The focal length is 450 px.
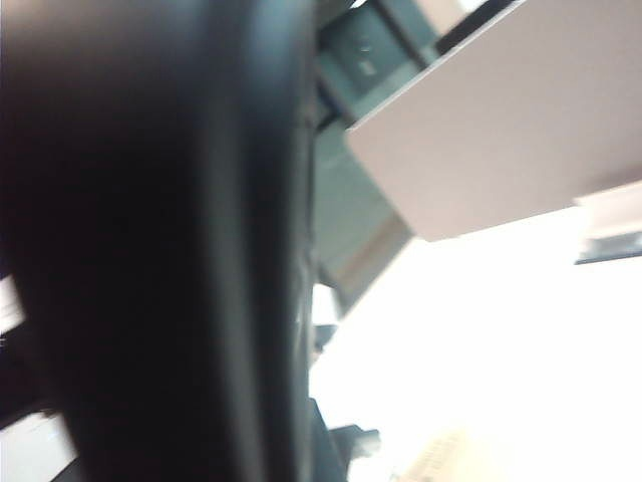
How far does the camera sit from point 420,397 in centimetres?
65.6

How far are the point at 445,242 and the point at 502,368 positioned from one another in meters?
0.527

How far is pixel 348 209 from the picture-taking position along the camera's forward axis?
337.2 centimetres

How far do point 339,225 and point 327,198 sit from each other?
8.56 inches

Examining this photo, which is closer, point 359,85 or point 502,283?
point 502,283

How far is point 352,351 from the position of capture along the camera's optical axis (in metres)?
0.946

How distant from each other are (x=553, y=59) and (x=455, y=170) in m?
0.268

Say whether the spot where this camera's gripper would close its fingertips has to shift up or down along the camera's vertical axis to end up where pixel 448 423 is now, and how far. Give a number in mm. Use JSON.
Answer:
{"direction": "down", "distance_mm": 192}

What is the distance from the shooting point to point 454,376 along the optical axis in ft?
2.108

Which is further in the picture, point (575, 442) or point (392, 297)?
point (392, 297)

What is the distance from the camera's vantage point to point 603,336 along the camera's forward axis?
51.8 centimetres

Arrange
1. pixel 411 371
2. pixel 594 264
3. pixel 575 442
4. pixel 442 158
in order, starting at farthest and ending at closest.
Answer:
1. pixel 442 158
2. pixel 411 371
3. pixel 594 264
4. pixel 575 442

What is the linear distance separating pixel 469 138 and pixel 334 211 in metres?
2.579

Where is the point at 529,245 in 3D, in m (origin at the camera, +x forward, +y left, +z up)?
(0.802, -0.354, -0.010)

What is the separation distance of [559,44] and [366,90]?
10.072 feet

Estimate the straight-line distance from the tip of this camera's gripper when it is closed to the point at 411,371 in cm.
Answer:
67.3

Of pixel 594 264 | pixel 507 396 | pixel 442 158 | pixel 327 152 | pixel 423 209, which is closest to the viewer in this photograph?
pixel 507 396

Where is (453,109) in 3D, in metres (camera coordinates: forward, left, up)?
(0.740, -0.206, 0.210)

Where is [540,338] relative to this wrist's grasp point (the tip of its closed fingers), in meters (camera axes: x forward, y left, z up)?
(0.490, -0.282, -0.090)

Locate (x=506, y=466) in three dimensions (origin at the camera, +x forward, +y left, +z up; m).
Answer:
(0.462, -0.181, -0.229)

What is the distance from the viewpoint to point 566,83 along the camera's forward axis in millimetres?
605

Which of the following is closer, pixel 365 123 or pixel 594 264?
pixel 594 264

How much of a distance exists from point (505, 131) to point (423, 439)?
18.48 inches

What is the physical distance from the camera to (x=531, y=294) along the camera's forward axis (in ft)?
2.223

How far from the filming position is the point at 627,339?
49.0cm

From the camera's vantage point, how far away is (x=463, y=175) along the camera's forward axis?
2.726ft
